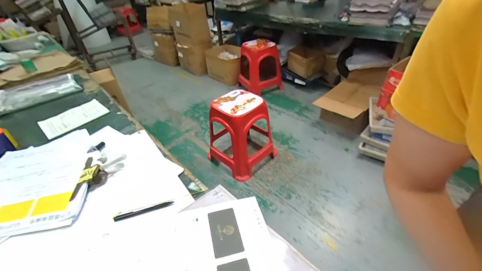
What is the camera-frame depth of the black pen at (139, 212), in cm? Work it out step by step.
Edges: (113, 218), (173, 200)
Physical size across the line of sight ~ 15.0 cm
Apparent size = sqrt((173 - 113)**2 + (218 - 200)**2) = 63 px
Focal length ~ 230 px
Distance from the camera = focal length * physical size / apparent size = 230 * 15.0 / 63 = 54.8 cm
